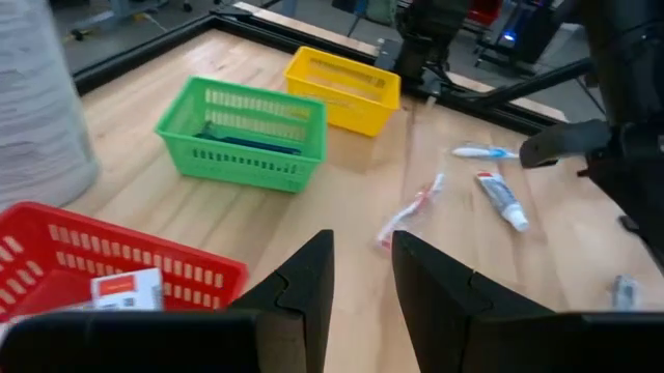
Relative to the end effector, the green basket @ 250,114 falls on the left.
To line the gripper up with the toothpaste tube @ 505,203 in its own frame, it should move 19.4 cm to the right and 9.7 cm down.
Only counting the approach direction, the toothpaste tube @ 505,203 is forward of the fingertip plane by 27.7 cm.
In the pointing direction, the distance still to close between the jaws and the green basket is 29.8 cm.
